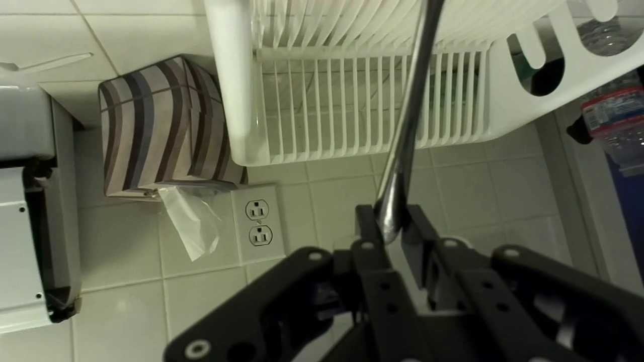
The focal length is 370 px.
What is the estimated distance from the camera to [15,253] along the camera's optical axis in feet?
1.236

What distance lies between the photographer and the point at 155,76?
391mm

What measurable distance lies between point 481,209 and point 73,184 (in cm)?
62.9

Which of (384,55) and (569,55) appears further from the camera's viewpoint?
(384,55)

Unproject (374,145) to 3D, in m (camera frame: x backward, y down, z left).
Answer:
(-0.459, -0.048, -0.063)

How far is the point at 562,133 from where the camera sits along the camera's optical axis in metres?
0.721

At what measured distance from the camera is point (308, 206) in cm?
57.8

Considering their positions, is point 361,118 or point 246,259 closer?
point 361,118

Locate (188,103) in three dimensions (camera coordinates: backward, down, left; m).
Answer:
(-0.382, -0.083, 0.140)

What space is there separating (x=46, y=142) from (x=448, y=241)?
0.471m

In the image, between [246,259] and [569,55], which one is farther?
[246,259]

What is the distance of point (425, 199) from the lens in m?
0.630

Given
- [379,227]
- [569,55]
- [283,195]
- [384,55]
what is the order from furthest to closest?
1. [283,195]
2. [384,55]
3. [569,55]
4. [379,227]

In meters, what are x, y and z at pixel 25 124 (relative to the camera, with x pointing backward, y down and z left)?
(-0.417, -0.067, 0.338)

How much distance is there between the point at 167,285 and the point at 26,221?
189 mm

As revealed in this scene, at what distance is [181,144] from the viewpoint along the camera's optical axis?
370 mm

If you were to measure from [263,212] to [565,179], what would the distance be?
576 mm

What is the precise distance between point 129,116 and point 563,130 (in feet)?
2.461

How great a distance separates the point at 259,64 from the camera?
1.281ft

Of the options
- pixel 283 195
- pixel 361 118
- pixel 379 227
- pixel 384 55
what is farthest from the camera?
pixel 283 195

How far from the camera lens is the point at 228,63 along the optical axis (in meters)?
0.204

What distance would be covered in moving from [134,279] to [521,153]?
2.256ft

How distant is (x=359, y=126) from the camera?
0.446 meters
